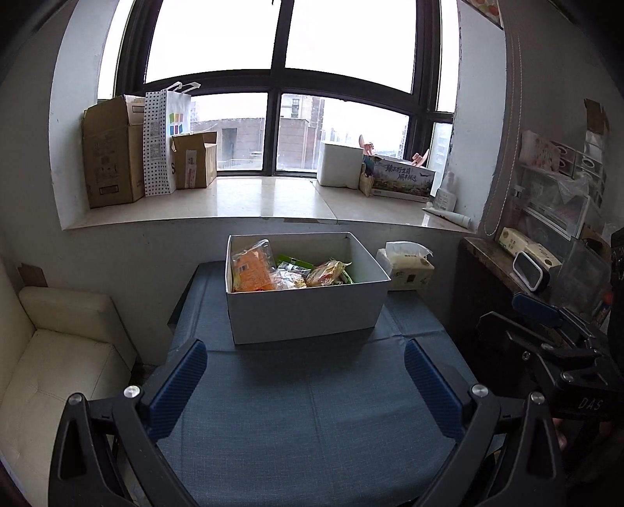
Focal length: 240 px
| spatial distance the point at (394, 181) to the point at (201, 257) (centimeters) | 76.8 |
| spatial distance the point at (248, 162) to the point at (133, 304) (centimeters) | 79.1 |
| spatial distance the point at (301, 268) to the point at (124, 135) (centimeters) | 72.5 |
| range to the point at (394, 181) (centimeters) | 88.4 |
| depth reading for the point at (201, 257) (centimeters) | 61.3 |
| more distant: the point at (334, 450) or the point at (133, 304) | point at (133, 304) |
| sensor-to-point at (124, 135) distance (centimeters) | 51.3 |
